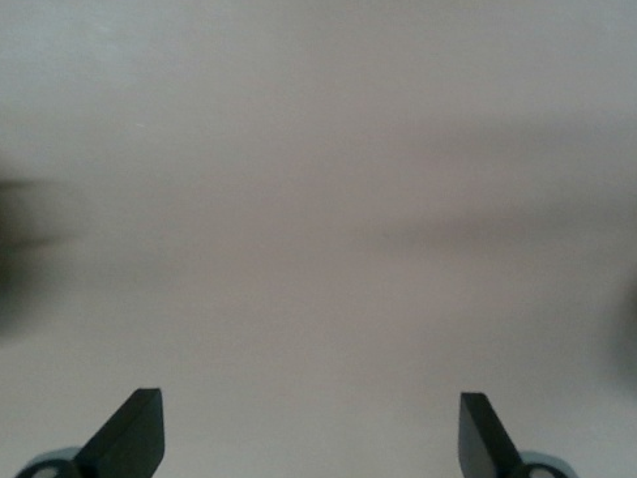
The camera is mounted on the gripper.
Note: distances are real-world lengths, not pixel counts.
Please give distance of point <362, 406> from point <539, 301>. No need to be exact.
=> about 245 mm
So which is further, point <28, 111> or point <362, 406>?
=> point <362, 406>
Give me the direct distance from point <535, 98> to point <182, 237>. No need to be exact.
=> about 394 mm
In the actual world, point <63, 75> is how far from point <564, 310>? No need to be exact.
=> about 588 mm
If I'm looking through this camera, how far away is point <182, 237>? No need to be exact.
=> about 550 mm
Estimate how far from the lens point <535, 98> is. No need to be exact.
=> about 490 mm
